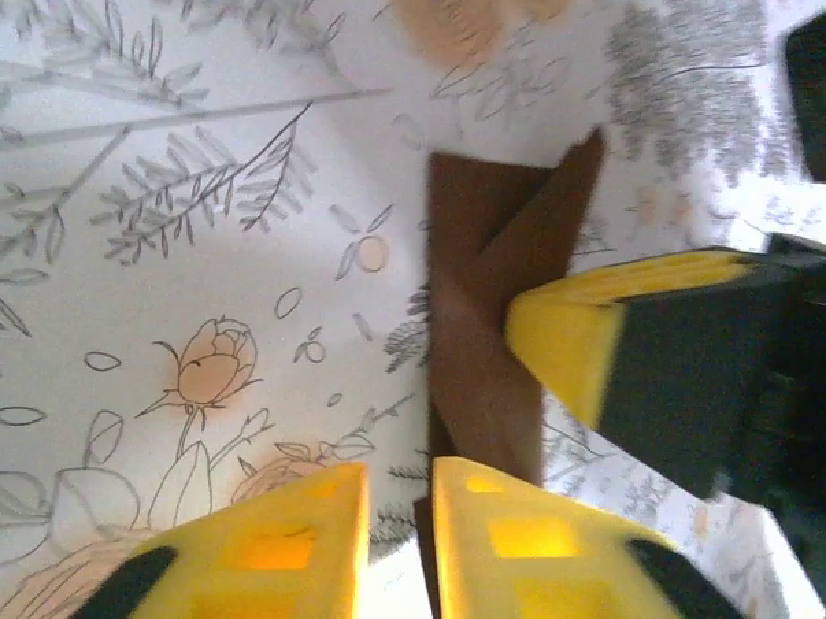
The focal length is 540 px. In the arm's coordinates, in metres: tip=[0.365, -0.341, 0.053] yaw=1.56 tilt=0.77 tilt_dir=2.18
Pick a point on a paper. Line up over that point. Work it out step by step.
Paper: pixel (191, 143)
Spot straight below the gripper: (294, 432)
Error right in the picture ≈ -0.023 m
Error up in the picture ≈ 0.064 m
Picture right, in the arm's axes = (cos(yaw), sin(yaw)) = (cos(1.56), sin(1.56)) = (0.011, 1.000)
Picture up, in the arm's axes = (-sin(yaw), cos(yaw)) = (-1.000, 0.011)
Move = error right × picture right + error up × picture up = -0.023 × (0.011, 1.000) + 0.064 × (-1.000, 0.011) = (-0.064, -0.022) m
Target = tip + move = (0.365, -0.341) + (-0.064, -0.022) = (0.301, -0.363) m
Length of the move = √((-0.064)² + (-0.022)²) = 0.068 m
Already lined up (within 0.02 m)? 0.068 ≥ 0.02, so no
